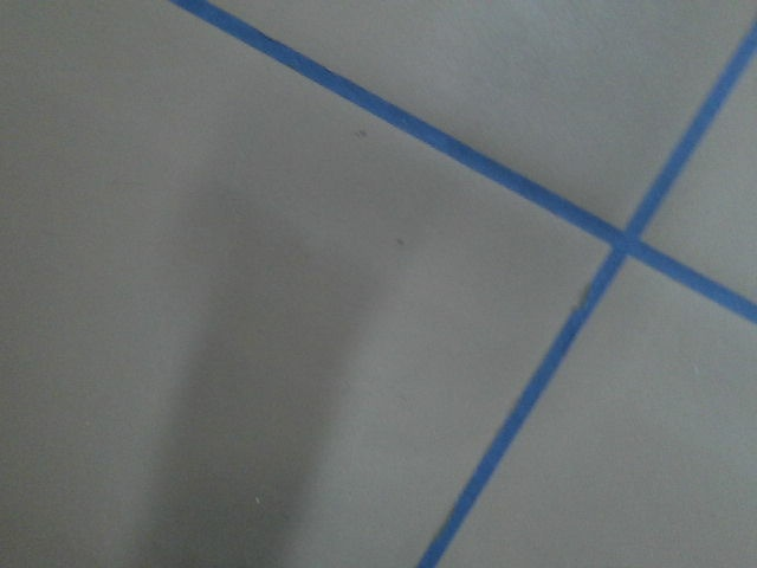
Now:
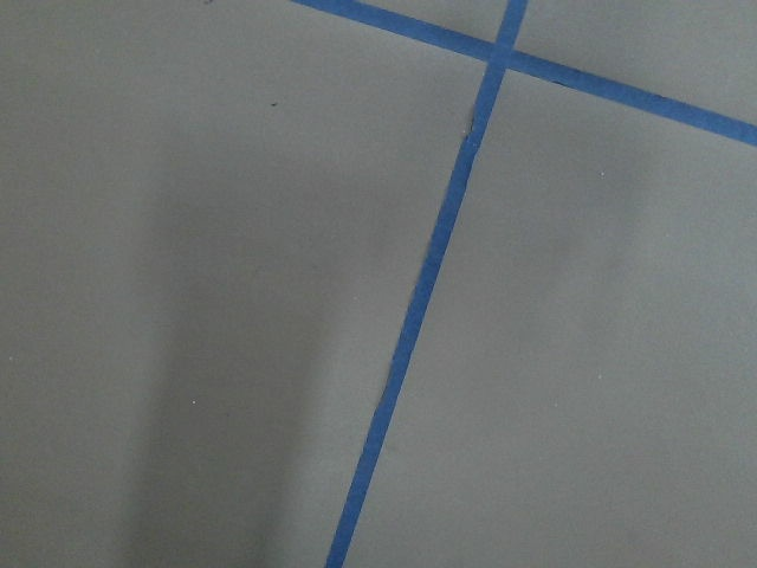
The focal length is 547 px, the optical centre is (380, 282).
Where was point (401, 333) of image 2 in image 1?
[474, 476]
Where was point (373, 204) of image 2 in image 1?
[474, 351]
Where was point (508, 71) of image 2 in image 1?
[629, 258]
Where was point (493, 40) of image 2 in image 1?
[621, 228]
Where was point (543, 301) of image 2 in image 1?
[615, 476]
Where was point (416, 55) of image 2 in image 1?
[546, 224]
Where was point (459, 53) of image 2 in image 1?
[586, 231]
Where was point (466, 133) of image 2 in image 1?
[577, 305]
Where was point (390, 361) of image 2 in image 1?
[458, 500]
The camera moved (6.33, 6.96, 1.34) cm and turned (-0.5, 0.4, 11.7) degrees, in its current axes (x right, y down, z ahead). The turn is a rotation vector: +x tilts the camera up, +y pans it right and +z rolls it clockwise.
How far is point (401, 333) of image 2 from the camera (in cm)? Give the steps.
Match in image 1: (474, 476)
Lens distortion: small
With the camera's turn undone = (474, 476) rotated by (0.5, -0.4, -11.7) degrees = (507, 448)
Disparity in y = 448 - 333 = 115 px
Pixels from centre = 448 - 282 = 166 px
Depth = (focal length * move down - pixels from centre * move ahead) / disparity = (547 * 6.96 - 166 * 1.34) / 115 = (3807.12 - 222.44) / 115 = 3584.68 / 115 = 31.2 cm
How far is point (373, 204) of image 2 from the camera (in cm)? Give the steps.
Match in image 1: (474, 351)
Lens distortion: small
With the camera's turn undone = (474, 351) rotated by (0.5, -0.4, -11.7) degrees = (482, 326)
Disparity in y = 326 - 204 = 122 px
Pixels from centre = 326 - 282 = 44 px
Depth = (focal length * move down - pixels from centre * move ahead) / disparity = (547 * 6.96 - 44 * 1.34) / 122 = (3807.12 - 58.96) / 122 = 3748.16 / 122 = 30.7 cm
